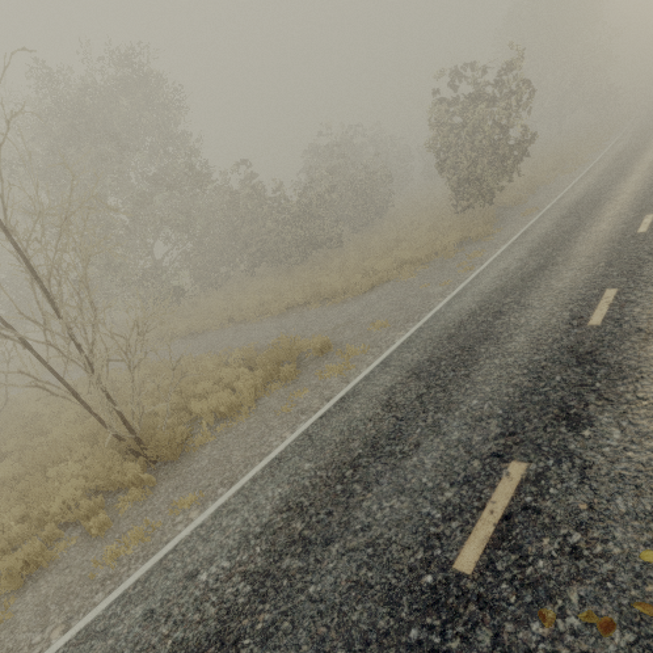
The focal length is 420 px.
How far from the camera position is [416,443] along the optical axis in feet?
17.9

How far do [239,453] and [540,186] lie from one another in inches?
847

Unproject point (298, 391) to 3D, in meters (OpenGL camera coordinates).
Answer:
(-0.59, -1.38, -8.71)

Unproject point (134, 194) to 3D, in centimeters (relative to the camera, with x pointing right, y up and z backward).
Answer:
(-857, 581, -1936)

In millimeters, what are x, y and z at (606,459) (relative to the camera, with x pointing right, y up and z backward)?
(2874, -1374, -4173)

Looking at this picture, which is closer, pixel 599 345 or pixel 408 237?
pixel 599 345

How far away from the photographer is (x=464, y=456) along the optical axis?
16.1 ft

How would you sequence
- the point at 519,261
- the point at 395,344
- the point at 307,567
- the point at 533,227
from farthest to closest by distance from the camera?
the point at 533,227 → the point at 519,261 → the point at 395,344 → the point at 307,567

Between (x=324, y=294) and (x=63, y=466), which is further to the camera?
(x=324, y=294)

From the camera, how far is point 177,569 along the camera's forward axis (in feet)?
16.0

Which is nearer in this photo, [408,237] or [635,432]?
[635,432]

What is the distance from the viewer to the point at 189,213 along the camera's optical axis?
22.5 m

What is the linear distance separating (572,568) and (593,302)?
5592 mm

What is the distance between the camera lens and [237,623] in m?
3.85

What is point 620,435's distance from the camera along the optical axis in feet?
14.4

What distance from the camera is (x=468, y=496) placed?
4322mm

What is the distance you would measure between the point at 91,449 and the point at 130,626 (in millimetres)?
6266

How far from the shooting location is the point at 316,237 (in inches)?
891

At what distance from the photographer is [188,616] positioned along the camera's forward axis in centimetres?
415

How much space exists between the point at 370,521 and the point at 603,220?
454 inches

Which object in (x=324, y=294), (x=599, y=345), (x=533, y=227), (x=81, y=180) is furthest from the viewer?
(x=81, y=180)

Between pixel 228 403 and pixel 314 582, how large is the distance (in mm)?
5417

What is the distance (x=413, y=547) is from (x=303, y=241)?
64.3ft
